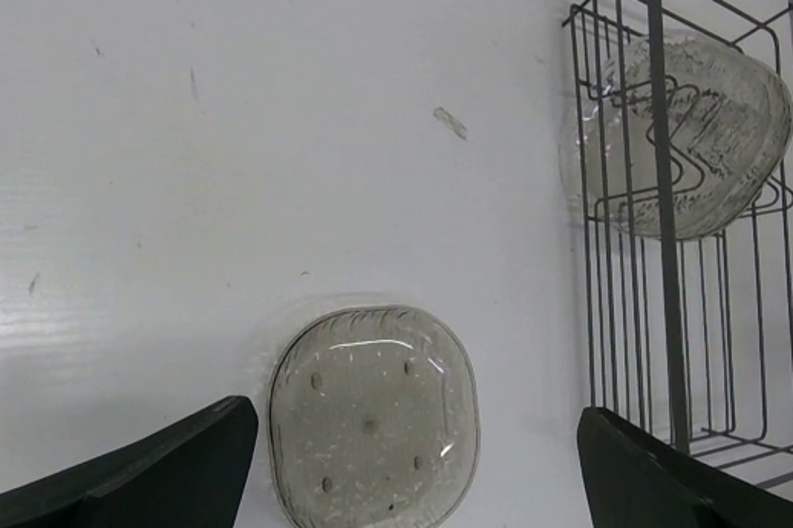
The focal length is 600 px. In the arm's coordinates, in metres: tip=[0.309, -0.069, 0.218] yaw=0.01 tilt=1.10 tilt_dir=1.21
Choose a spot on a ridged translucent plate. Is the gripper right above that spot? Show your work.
Ridged translucent plate: at (374, 409)
Spot straight below the gripper: (198, 407)
Gap right in the picture ≈ 0.107 m
Gap up in the picture ≈ 0.000 m
Picture right, in the arm's axes = (cos(yaw), sin(yaw)) = (cos(0.01), sin(0.01)) = (1.000, 0.010)
Picture up, in the arm's axes = (-sin(yaw), cos(yaw)) = (-0.010, 1.000)
Move = gap right × picture right + gap up × picture up = 0.107 × (1.000, 0.010) + 0.000 × (-0.010, 1.000) = (0.107, 0.001) m
Goal = tip + move = (0.309, -0.069) + (0.107, 0.001) = (0.416, -0.068) m
Length of the move = √(0.107² + 0.001²) = 0.107 m
Lined up (within 0.02 m)? 0.107 ≥ 0.02, so no
